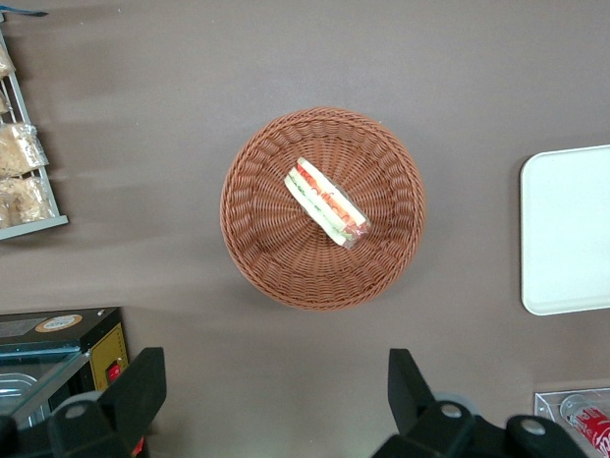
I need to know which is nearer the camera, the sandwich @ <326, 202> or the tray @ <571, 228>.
the sandwich
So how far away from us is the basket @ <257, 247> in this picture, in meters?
~0.592 meters
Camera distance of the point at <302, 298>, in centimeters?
~57.5 centimeters
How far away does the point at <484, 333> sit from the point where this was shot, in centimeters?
~63.7 centimeters
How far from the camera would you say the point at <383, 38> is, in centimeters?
~55.4 centimeters
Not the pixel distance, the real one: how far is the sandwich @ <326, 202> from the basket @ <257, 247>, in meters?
~0.152 meters
